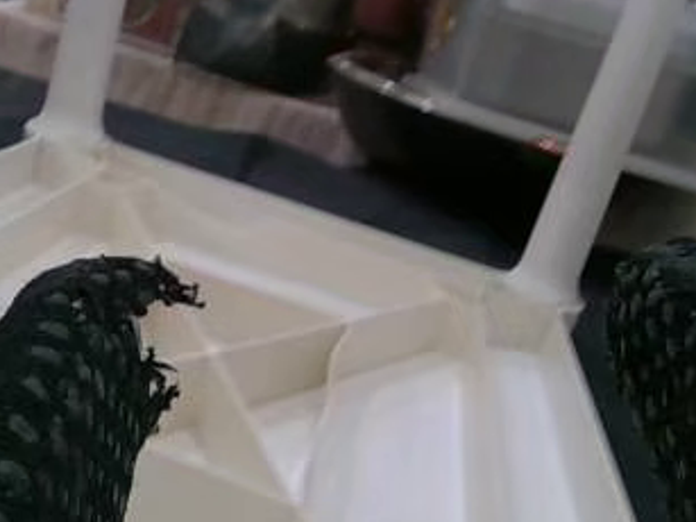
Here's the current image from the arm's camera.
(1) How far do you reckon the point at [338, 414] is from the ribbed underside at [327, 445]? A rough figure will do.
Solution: 1 inch
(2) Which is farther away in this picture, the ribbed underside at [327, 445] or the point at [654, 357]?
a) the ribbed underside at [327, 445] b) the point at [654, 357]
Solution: a
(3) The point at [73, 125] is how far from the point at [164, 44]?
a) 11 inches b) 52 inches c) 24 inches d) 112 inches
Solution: c
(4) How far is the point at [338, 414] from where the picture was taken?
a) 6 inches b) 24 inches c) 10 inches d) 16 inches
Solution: d
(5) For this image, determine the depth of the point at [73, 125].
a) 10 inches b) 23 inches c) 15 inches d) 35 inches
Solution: b
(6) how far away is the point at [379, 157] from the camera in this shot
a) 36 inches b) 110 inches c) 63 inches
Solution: a
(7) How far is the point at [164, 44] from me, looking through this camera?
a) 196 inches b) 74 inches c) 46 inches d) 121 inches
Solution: c
